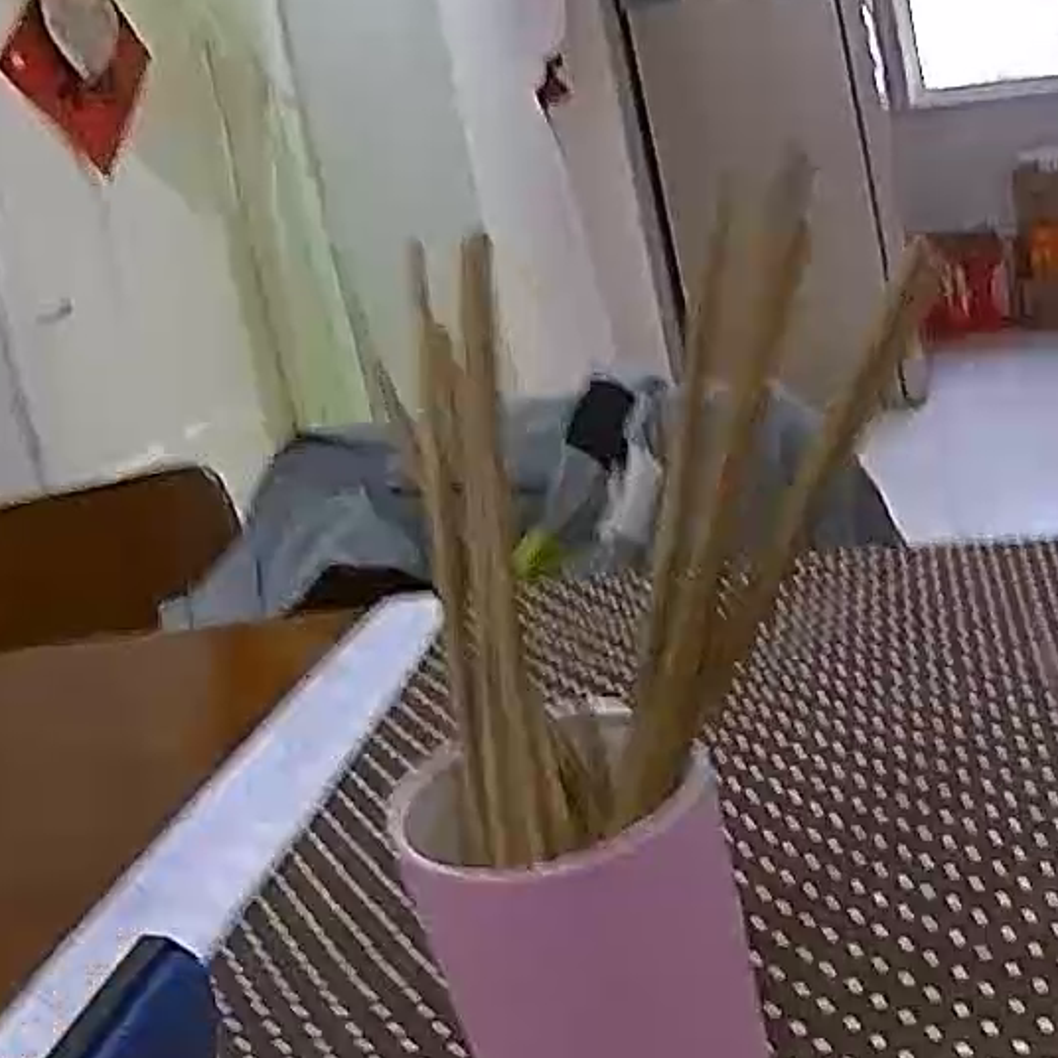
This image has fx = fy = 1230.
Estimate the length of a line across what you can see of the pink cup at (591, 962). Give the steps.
True size ≈ 7.1 cm
Edge pixels: (451, 990), (745, 932)
Size in the image = √((745 − 451)² + (990 − 932)²) = 300 px
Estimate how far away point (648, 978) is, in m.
0.27
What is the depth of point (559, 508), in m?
0.85
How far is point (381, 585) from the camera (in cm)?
80.4
